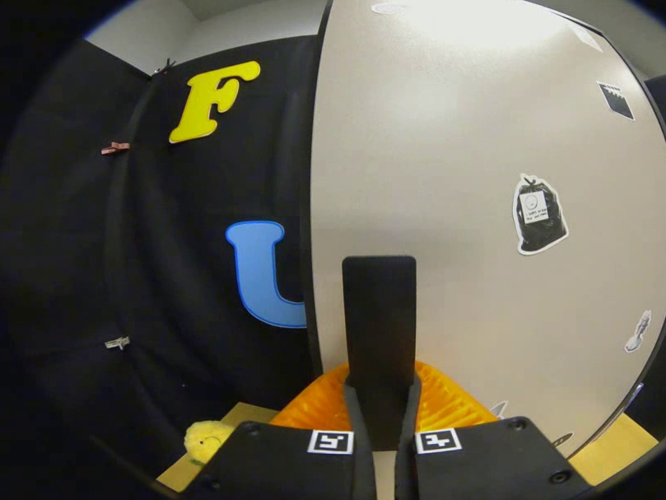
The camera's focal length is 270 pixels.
Where in the image can you see the pale grey cabinet door? -> (x=462, y=187)
Compare the depth of the spot at pixel (x=443, y=308) and the spot at pixel (x=283, y=382); which is closer to the camera? -> the spot at pixel (x=443, y=308)
Find the depth of the sticker @ (x=538, y=215). -> about 6.0in
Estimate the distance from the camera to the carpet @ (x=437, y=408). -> I can't see the carpet here.
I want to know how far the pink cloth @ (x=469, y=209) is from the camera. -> I don't see a pink cloth.
Find the distance between the spot at pixel (x=519, y=350) and the camera. -> about 6.3in
